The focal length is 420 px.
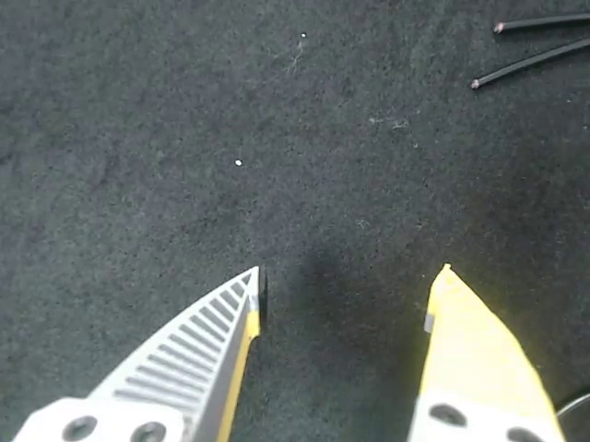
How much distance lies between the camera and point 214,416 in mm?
82

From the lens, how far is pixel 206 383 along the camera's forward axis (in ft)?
0.277

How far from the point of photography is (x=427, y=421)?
0.242 ft

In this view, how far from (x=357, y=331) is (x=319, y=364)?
0.060ft

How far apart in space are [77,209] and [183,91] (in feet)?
0.187

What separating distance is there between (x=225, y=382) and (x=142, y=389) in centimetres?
1.8

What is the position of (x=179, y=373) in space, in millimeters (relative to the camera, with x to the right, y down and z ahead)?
(-22, 32, 87)

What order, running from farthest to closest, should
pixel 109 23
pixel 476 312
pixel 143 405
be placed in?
1. pixel 109 23
2. pixel 476 312
3. pixel 143 405

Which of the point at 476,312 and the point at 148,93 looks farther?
the point at 148,93

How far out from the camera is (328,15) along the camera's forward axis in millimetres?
151

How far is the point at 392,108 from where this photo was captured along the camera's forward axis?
152 mm

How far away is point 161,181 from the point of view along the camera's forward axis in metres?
0.151

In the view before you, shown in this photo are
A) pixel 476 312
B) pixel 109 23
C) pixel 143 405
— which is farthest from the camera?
pixel 109 23

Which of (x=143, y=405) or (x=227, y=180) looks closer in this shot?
(x=143, y=405)

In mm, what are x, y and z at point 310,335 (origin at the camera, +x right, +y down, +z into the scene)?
(9, 44, 154)

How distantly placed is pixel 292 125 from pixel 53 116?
0.085 m

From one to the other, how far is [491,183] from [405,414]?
0.298ft

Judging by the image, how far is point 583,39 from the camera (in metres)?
0.153

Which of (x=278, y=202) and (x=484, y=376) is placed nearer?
(x=484, y=376)

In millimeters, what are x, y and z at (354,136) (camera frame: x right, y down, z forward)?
(25, -29, 152)

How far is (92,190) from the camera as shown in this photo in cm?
15.1

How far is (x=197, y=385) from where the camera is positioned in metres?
0.084

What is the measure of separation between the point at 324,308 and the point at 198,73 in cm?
9.6
